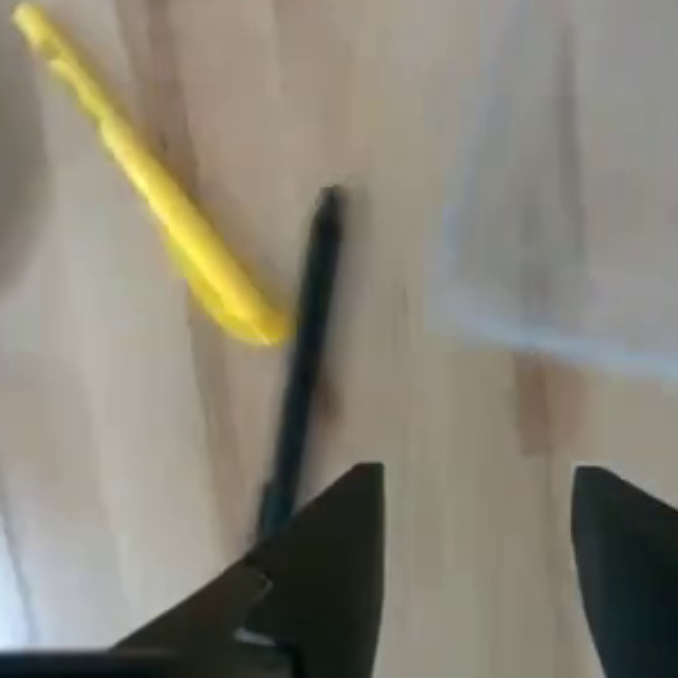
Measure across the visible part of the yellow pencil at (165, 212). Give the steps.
Actual size: about 14.3 cm
Opposite edges: (14, 21), (269, 343)
Size in pixels = sqrt((269 - 14)^2 + (343 - 21)^2) = 411 px
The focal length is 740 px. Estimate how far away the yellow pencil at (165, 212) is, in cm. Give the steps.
Depth = focal length * actual size / size in pixels = 740 * 14.3 / 411 = 25.7 cm
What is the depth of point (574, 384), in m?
0.23
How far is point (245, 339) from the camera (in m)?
0.24
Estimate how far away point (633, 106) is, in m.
0.21
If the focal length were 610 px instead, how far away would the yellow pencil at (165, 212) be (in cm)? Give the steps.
Depth = focal length * actual size / size in pixels = 610 * 14.3 / 411 = 21.2 cm
